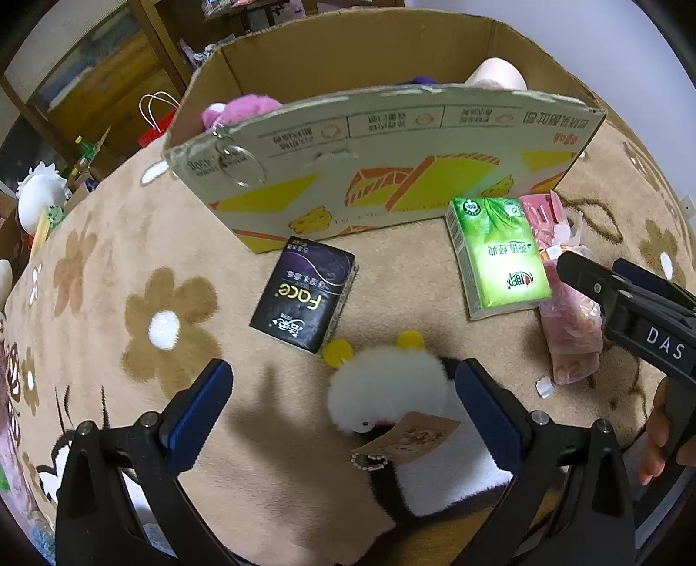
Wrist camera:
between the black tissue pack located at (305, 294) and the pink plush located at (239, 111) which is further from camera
The black tissue pack
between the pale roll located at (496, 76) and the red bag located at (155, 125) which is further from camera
The red bag
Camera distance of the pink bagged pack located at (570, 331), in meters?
0.121m
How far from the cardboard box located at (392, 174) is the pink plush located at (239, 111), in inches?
3.2in
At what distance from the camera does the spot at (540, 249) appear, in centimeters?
14.4cm
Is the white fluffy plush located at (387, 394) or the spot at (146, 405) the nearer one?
The white fluffy plush located at (387, 394)
